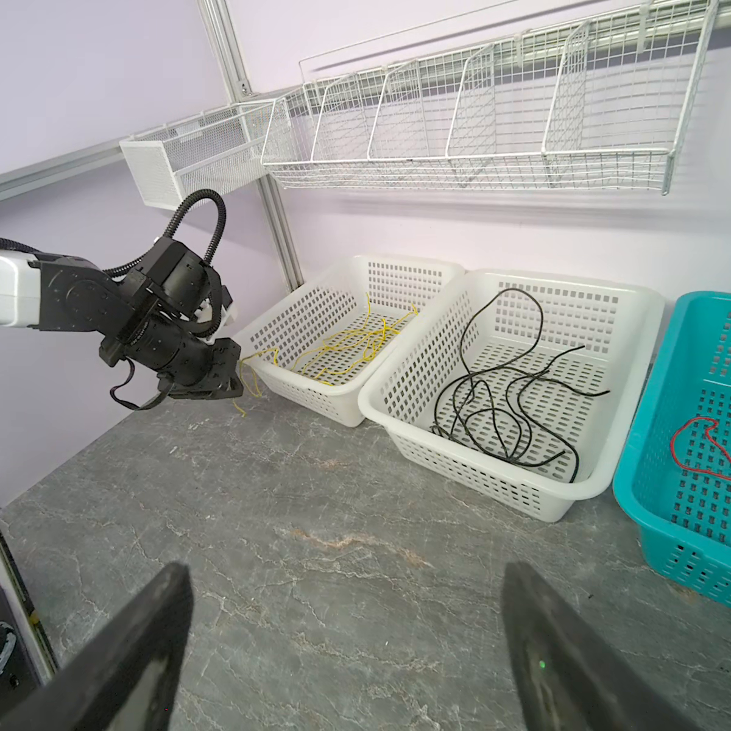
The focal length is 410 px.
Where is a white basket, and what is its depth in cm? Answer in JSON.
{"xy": [600, 315], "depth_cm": 57.4}
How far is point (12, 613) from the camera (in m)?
0.490
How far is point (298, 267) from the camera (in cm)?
104.5
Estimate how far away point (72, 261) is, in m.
0.392
